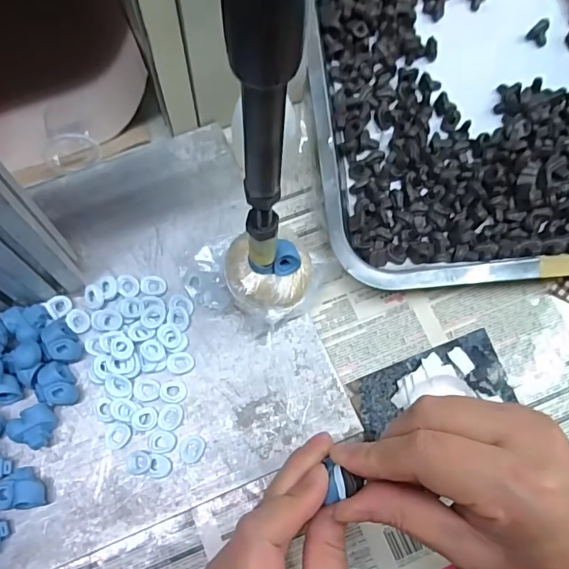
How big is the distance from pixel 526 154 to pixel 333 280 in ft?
0.527

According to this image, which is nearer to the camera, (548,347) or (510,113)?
(548,347)

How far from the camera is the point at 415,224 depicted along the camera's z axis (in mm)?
359

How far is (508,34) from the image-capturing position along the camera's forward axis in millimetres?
435

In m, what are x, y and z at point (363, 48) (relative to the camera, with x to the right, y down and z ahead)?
(0.060, -0.176, 0.410)

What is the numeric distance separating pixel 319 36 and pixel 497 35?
15.1cm

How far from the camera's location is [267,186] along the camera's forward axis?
37.3 centimetres

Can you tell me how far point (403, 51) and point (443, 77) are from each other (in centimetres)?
3.8

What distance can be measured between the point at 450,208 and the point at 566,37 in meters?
0.188

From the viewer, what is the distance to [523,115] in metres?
0.388

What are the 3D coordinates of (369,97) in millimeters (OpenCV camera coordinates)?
(64, -136, 398)

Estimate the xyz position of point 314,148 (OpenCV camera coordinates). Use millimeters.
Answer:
(22, -98, 387)

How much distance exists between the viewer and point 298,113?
0.391 meters

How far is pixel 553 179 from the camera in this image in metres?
0.368

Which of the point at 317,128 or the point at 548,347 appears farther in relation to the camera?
the point at 317,128

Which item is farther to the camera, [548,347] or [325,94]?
[325,94]

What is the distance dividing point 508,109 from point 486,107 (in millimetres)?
16

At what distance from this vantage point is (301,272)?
36.4 centimetres

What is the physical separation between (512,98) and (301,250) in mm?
199

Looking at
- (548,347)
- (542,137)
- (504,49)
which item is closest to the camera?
(548,347)

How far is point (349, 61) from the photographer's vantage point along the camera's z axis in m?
0.405

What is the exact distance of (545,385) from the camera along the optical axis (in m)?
0.319

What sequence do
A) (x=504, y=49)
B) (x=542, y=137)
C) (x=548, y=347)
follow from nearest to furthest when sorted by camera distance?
1. (x=548, y=347)
2. (x=542, y=137)
3. (x=504, y=49)
